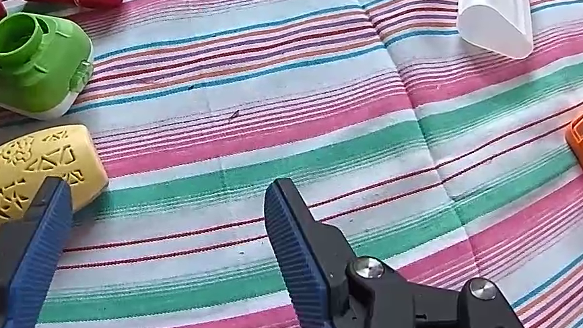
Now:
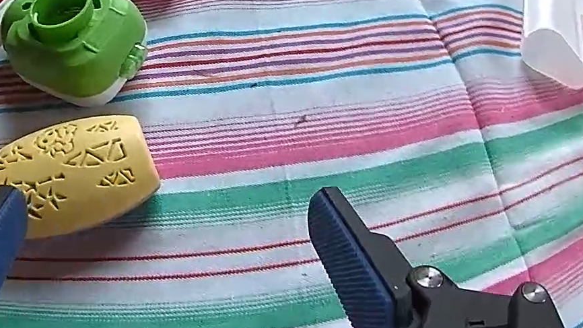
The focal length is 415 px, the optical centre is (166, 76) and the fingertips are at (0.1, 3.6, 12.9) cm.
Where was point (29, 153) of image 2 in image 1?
out of view
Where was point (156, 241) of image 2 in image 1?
[108, 232]
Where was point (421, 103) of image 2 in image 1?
[352, 89]
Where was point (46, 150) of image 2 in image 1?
[10, 160]
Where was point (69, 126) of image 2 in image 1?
[28, 138]
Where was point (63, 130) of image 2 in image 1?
[23, 142]
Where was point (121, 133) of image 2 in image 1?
[71, 140]
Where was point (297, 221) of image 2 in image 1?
[232, 206]
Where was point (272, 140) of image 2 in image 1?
[208, 135]
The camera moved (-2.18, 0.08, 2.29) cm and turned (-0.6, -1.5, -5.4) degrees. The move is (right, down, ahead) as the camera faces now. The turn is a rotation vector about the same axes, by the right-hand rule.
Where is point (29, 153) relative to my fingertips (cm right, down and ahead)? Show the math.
Same point in image 1: out of view, so can't triangulate
Depth by eye ≈ 14.3 cm
Right of the camera ≈ -5.0 cm
Down from the camera ≈ 2.8 cm
Offset = (right, down, depth) - fingertips = (-5.0, 2.8, 14.3) - (0.1, 3.6, 12.9) = (-5.1, -0.8, 1.4) cm
Between the fingers? no
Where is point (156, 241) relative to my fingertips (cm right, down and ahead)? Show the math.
Same point in image 1: (108, 232)
Lens distortion: too large to triangulate
Depth by eye ≈ 14.5 cm
Right of the camera ≈ -0.4 cm
Down from the camera ≈ 6.1 cm
Offset = (right, down, depth) - fingertips = (-0.4, 6.1, 14.5) - (0.1, 3.6, 12.9) = (-0.5, 2.5, 1.6) cm
Between the fingers? no
